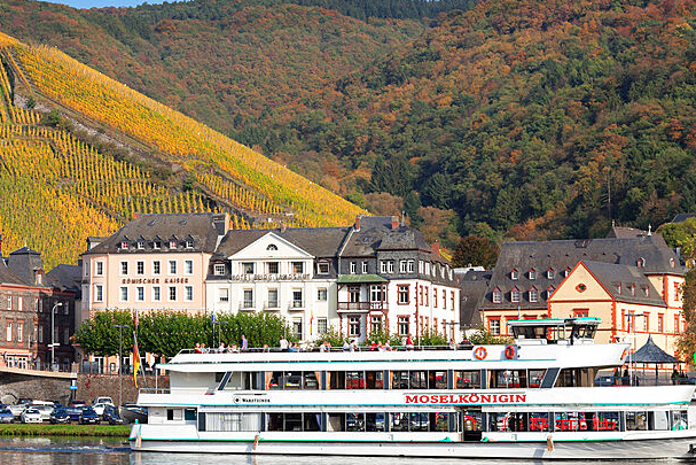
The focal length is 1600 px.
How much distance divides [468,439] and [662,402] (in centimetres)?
898

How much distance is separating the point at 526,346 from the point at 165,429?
1831cm

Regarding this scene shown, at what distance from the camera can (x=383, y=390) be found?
7649cm

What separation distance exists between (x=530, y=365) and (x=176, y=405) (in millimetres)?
17857

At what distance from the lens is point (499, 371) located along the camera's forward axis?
75.5m

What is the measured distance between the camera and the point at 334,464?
71692mm

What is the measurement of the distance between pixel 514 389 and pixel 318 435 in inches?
383

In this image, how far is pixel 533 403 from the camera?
74118 millimetres

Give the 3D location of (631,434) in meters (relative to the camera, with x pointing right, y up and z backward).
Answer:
(12.77, -9.12, -73.37)

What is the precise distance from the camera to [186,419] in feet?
261

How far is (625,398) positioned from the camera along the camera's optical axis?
73.1 meters

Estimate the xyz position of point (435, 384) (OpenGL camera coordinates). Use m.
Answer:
(4.12, -7.17, -76.37)

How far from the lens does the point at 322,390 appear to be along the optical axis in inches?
3047

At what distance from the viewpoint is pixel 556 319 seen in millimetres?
76597

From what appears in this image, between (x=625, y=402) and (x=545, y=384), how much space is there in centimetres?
380

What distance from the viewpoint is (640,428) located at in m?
74.1

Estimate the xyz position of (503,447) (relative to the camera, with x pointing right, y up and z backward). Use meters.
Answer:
(7.18, -9.90, -74.63)

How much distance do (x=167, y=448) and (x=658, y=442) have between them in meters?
23.5
